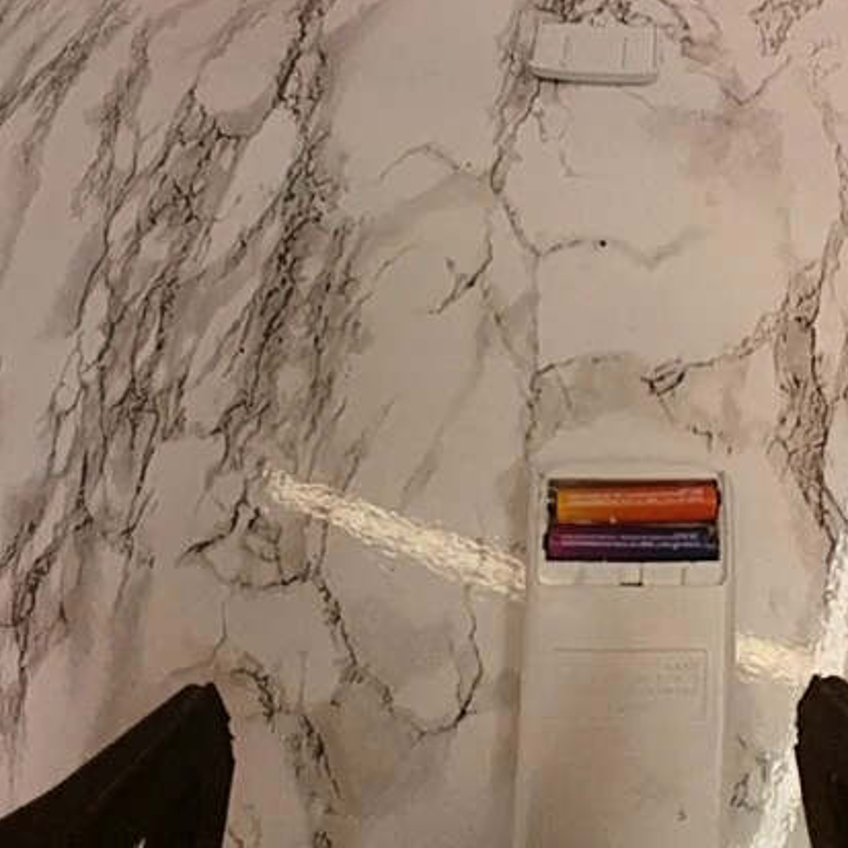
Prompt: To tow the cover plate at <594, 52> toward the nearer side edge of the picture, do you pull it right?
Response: yes

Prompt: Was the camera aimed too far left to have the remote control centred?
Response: yes

